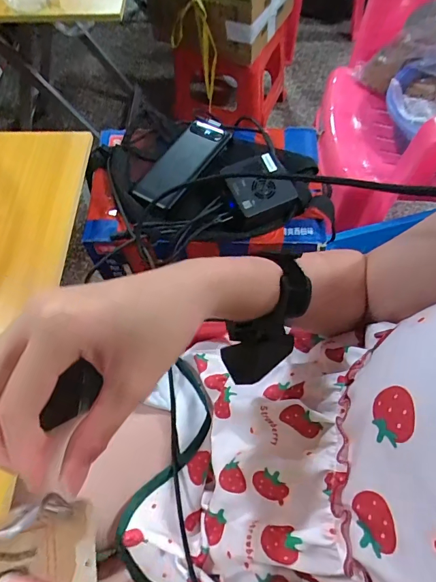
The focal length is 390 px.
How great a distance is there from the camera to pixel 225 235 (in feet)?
1.713

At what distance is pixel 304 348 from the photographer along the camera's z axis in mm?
408

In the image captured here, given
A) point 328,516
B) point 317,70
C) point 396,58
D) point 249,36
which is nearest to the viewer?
point 328,516

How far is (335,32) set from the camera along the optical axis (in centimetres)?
168.9

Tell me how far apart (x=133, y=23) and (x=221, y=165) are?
1.638 meters

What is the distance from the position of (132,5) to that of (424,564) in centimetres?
206.7

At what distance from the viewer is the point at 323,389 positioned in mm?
294

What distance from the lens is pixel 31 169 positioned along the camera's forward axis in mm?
505

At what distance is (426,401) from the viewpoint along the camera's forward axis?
0.633ft

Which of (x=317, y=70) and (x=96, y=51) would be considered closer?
(x=96, y=51)

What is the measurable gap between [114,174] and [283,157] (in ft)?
0.791

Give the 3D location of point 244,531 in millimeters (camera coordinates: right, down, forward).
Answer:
(20, 185, 300)

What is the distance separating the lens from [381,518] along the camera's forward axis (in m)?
0.210

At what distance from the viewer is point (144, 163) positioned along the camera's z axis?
58.5 cm

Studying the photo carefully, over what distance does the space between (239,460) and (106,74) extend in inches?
62.55

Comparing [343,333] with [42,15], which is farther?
[42,15]

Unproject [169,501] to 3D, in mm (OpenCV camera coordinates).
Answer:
(-51, 223, 412)

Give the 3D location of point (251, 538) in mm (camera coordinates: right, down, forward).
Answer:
(24, 181, 286)

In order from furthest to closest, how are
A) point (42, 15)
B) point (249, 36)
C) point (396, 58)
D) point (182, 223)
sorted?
point (249, 36)
point (396, 58)
point (42, 15)
point (182, 223)

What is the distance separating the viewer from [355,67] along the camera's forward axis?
0.922m

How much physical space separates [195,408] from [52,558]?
260mm

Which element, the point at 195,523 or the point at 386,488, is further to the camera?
the point at 195,523

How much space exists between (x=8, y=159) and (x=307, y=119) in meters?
1.122
